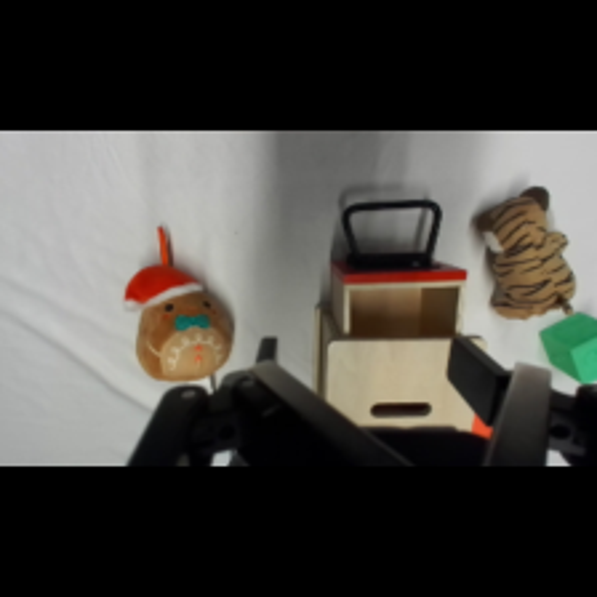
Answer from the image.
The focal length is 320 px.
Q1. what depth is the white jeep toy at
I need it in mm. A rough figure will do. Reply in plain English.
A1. I can't tell, because I don't see any white jeep toy.

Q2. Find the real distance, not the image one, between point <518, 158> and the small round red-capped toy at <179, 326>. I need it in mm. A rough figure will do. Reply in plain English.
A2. Just about 422 millimeters.

